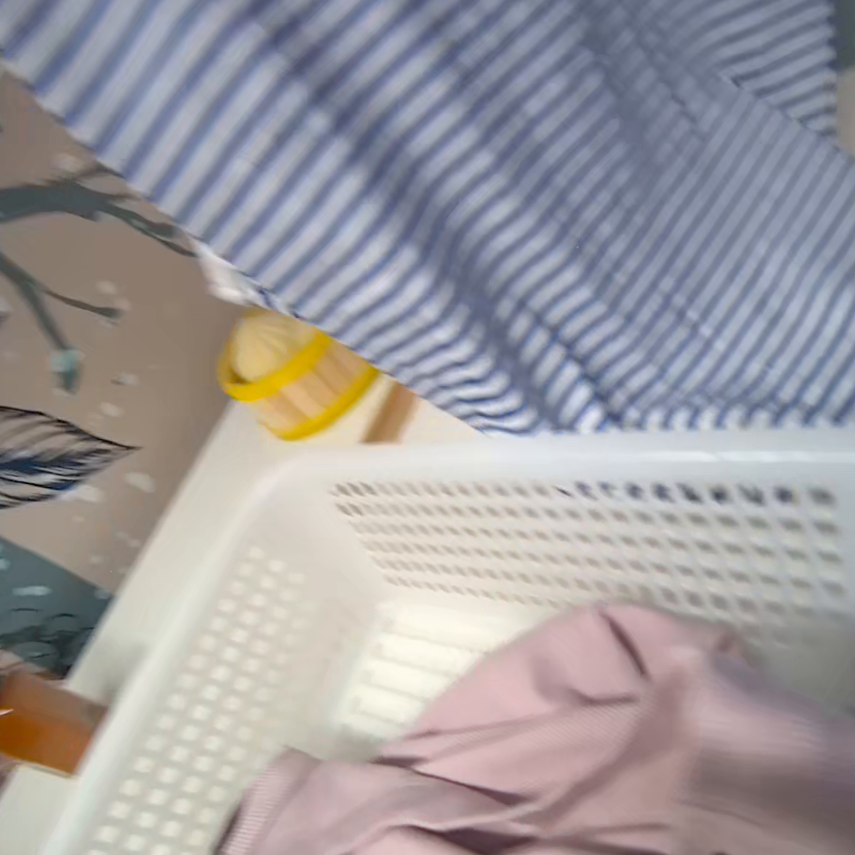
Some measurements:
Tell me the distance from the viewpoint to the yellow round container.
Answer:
Around 54 cm.
